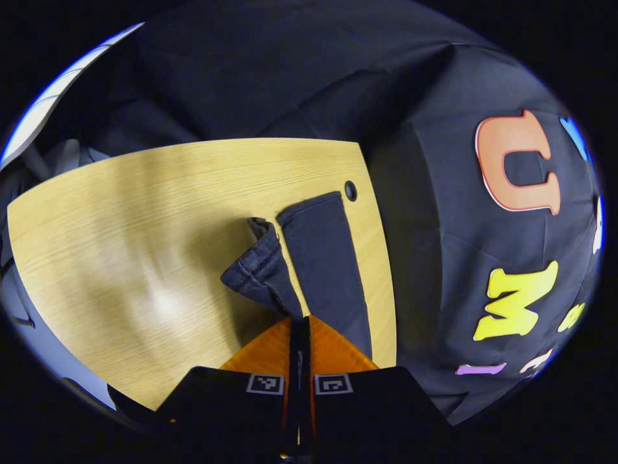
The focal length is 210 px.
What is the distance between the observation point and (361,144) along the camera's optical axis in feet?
1.764

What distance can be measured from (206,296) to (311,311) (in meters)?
0.184

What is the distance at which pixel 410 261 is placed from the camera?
572 millimetres

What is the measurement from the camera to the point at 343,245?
39.3 cm

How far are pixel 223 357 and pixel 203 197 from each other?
0.735ft

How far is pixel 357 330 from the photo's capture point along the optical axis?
42.3cm

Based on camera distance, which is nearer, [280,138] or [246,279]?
[246,279]

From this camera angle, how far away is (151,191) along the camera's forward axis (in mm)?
165

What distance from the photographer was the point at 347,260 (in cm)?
40.3

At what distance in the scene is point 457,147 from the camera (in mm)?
361

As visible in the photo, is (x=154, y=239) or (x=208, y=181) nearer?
(x=154, y=239)

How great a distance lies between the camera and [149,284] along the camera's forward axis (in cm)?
15.5

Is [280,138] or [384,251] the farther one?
[384,251]

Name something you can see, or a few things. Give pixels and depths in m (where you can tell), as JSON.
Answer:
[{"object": "desk", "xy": [107, 257]}, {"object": "jeans", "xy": [322, 257], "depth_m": 0.346}]

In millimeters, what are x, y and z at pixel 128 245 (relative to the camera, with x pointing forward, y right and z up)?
(143, -177, -13)

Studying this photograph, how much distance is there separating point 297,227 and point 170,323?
228mm

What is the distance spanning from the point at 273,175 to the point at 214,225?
12.6cm

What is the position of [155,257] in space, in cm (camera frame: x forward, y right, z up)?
(16.4, -15.5, -2.8)
